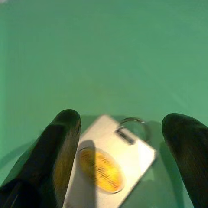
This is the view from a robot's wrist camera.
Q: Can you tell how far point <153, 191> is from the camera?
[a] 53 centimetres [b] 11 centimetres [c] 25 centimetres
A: b
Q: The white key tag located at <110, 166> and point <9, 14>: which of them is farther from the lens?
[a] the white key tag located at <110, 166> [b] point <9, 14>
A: b
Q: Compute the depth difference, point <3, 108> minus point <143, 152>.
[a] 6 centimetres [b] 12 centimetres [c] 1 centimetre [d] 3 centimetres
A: a
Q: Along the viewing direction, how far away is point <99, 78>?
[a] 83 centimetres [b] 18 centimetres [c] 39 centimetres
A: b
